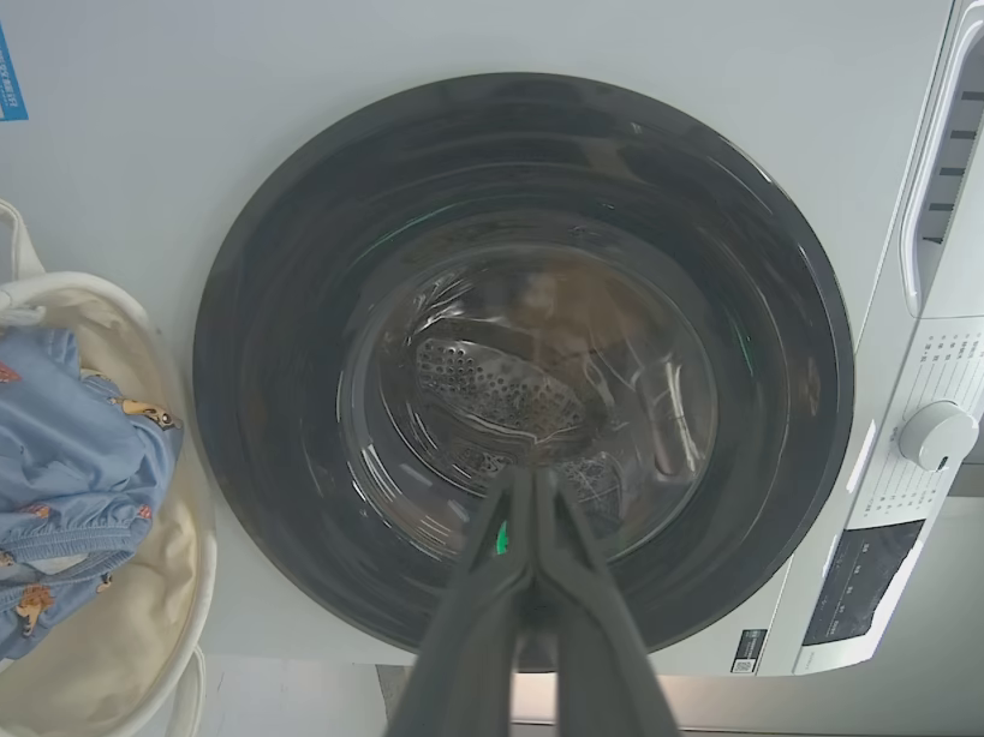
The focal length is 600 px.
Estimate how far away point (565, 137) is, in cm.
36.7
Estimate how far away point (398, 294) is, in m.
0.46
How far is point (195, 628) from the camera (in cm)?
48.3
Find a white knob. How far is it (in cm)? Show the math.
Position in the image: (936, 436)
Endpoints: (917, 464), (959, 407)
Span in pixels = √((959 − 917)² + (464 − 407)²) = 71 px
Real span ≈ 5.3 cm
Distance from the camera = focal length × real span ÷ span in pixels = 600 × 5.3 ÷ 71 = 44.8 cm
